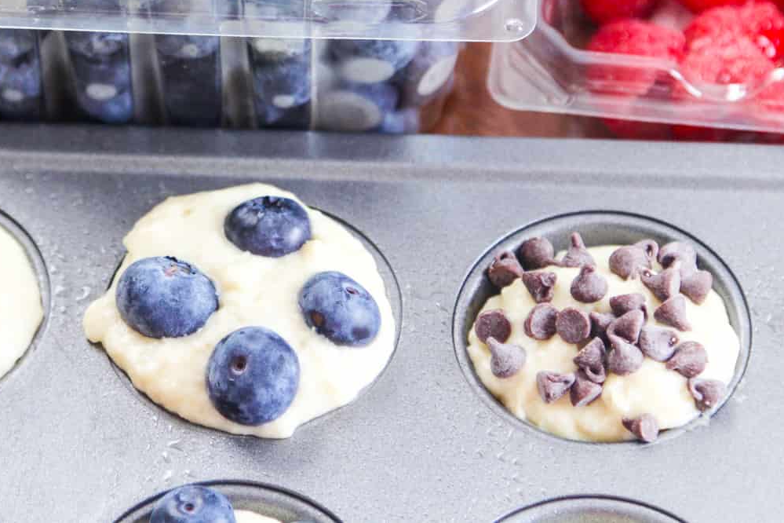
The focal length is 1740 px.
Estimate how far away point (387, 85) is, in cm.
30.8
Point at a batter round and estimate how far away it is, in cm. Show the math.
Location: (242, 309)
Opposite edges: (109, 289), (392, 334)
Size in the image = sqrt((392 - 109)**2 + (334 - 289)**2) = 287 px
True size ~ 4.7 cm
Distance = focal length * true size / size in the image = 1740 * 4.7 / 287 = 28.5 cm
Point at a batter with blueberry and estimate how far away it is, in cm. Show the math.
Location: (245, 312)
Opposite edges: (100, 298), (394, 331)
Size in the image = sqrt((394 - 100)**2 + (331 - 298)**2) = 296 px
True size ~ 4.8 cm
Distance = focal length * true size / size in the image = 1740 * 4.8 / 296 = 28.2 cm
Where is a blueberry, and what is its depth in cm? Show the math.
Location: (252, 376)
Opposite edges: (242, 424), (264, 327)
Size in the image = sqrt((264 - 242)**2 + (424 - 327)**2) = 99 px
True size ~ 1.5 cm
Distance = focal length * true size / size in the image = 1740 * 1.5 / 99 = 26.4 cm
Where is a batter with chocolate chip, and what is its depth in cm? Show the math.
Location: (604, 339)
Opposite edges: (472, 328), (738, 350)
Size in the image = sqrt((738 - 472)**2 + (350 - 328)**2) = 267 px
True size ~ 4.3 cm
Distance = focal length * true size / size in the image = 1740 * 4.3 / 267 = 28.0 cm
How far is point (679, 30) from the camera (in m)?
0.321
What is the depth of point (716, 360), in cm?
28.3
